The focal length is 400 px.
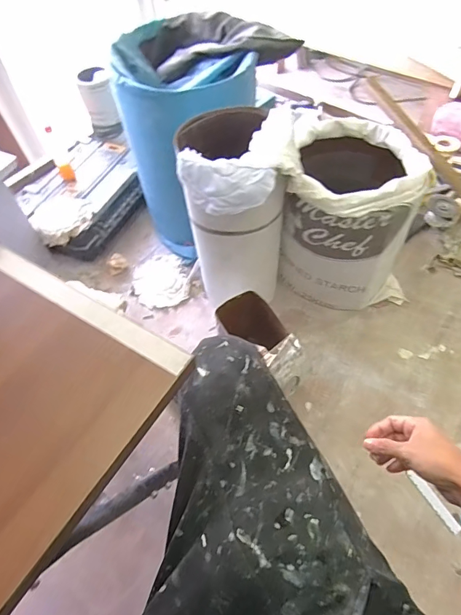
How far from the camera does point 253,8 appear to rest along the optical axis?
6.754ft

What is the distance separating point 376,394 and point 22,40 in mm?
1811

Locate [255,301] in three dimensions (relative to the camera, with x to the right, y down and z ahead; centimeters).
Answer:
(5.4, -1.3, 86.8)

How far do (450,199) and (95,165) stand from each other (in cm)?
107.7

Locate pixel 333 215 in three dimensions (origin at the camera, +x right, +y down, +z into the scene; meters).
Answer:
(0.211, -0.187, 0.818)

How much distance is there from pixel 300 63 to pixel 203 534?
8.157 feet

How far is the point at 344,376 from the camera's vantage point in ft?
3.297

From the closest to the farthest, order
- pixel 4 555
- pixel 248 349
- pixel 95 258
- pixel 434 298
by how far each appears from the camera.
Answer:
pixel 4 555 → pixel 248 349 → pixel 434 298 → pixel 95 258

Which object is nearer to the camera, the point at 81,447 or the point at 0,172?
the point at 81,447

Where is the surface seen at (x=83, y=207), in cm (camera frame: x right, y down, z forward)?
(-42.7, -29.2, 116.8)

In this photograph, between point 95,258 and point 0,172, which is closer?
point 0,172

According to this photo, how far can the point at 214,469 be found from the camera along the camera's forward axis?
1.487 ft

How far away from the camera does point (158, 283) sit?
3.833 feet

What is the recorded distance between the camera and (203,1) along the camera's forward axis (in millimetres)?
1897

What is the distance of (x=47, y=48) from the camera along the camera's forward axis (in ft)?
5.420

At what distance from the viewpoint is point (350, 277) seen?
1002 mm

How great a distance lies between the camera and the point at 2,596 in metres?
0.284

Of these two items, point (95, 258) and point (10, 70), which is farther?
point (10, 70)

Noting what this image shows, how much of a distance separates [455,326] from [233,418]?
845mm

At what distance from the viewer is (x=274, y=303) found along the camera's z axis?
1.099 m

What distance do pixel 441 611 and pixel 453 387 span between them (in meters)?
0.458

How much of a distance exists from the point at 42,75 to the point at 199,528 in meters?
1.884

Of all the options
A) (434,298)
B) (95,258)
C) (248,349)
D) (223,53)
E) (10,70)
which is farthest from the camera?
(10,70)
